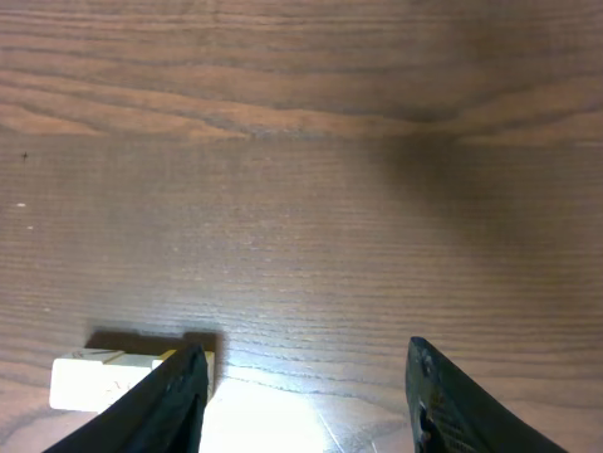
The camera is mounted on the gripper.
The range from the camera to point (216,400) is 10.4 inches.
From the viewpoint of this photo, point (319,184) is 10.7 inches away.
Weighing point (187,356) against point (383,292) for camera distance, the nearer is point (187,356).
Point (179,117) has a depth from the camera of 11.1 inches.
The scene depth at point (519,307) is 10.2 inches.
From point (187,356) to point (216,400) it is 7.9 inches.
